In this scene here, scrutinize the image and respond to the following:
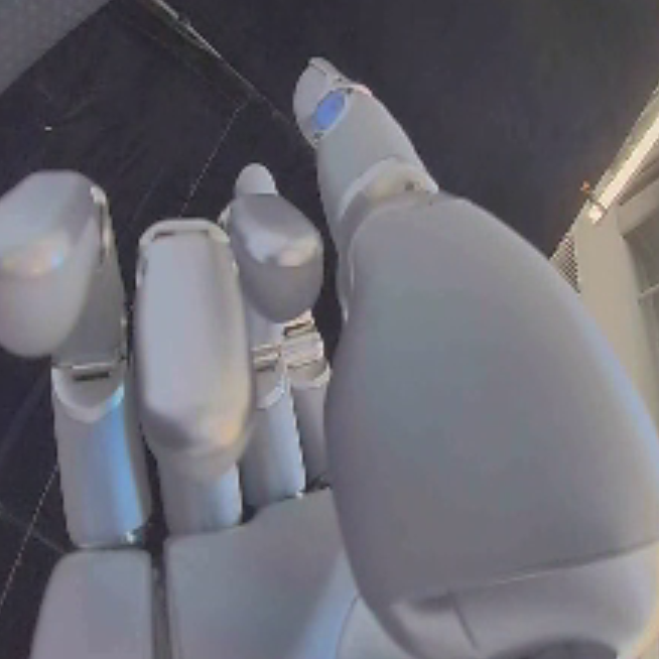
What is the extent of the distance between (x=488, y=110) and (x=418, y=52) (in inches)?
8.99

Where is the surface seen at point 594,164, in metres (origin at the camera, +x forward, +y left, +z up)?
(1.003, -0.791, 0.375)

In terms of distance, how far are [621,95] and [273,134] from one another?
1001 millimetres

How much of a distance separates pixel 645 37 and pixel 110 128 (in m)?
1.406

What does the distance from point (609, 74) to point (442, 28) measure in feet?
1.701

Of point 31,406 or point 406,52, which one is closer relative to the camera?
point 31,406

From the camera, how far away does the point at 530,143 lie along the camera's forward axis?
98.4 centimetres

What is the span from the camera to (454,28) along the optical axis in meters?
0.852

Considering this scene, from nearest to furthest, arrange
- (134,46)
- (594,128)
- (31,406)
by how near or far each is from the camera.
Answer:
(31,406), (134,46), (594,128)

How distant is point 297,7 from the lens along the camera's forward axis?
33.07 inches

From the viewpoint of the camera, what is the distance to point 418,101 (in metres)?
0.944

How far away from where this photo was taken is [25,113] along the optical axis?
0.615 metres

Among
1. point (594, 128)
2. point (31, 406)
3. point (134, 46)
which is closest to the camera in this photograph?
point (31, 406)

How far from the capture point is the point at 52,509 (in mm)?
568

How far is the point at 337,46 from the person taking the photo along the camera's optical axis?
2.898 ft

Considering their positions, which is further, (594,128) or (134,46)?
(594,128)

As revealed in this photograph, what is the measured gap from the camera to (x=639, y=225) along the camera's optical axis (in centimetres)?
246.6

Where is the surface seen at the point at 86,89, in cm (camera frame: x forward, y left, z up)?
(69.6, 51.4, 37.0)

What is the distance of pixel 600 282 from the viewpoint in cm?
201.6

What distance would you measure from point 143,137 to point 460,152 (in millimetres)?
788

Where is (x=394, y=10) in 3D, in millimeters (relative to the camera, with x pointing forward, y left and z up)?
(838, -147, 611)

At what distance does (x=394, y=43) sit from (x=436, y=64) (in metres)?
0.118

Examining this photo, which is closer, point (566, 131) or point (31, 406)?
point (31, 406)
